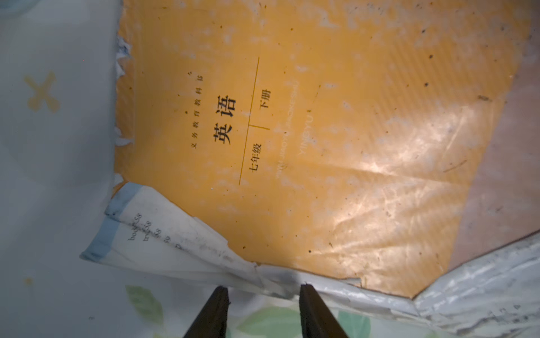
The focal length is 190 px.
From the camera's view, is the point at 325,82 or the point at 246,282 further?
the point at 246,282

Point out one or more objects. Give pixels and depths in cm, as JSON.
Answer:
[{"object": "crumpled loose pages", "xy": [181, 242], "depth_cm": 11.6}]

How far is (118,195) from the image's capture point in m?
0.115

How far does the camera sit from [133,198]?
115mm

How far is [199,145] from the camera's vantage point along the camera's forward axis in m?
0.104

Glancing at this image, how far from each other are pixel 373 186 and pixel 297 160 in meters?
0.042

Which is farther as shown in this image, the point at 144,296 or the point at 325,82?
the point at 144,296

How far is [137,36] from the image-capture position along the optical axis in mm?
100

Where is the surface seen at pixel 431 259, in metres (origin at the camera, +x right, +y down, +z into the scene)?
(0.093, 0.043, 0.105)

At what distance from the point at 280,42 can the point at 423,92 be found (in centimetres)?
7.4

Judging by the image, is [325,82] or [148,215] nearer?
[325,82]

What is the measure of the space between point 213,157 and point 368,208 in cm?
8.8

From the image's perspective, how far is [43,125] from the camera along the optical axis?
111 mm

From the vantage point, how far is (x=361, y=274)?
0.367 ft

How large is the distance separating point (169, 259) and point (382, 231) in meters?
0.127

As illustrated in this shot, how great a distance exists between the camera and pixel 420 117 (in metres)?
0.093

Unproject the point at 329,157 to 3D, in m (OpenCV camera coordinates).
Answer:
(0.034, -0.009, 0.100)

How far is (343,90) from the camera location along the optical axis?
0.095 metres
